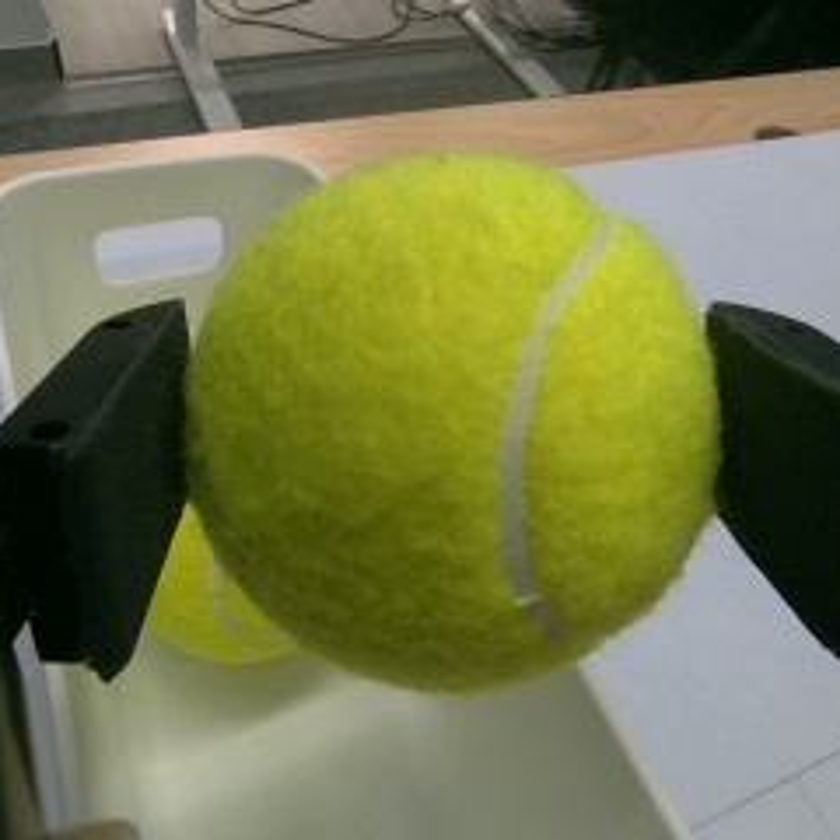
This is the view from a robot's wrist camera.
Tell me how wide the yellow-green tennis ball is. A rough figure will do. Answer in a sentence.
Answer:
The yellow-green tennis ball is approximately 0.07 metres in width.
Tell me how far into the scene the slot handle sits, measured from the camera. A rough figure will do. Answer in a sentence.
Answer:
The depth of the slot handle is 0.34 metres.
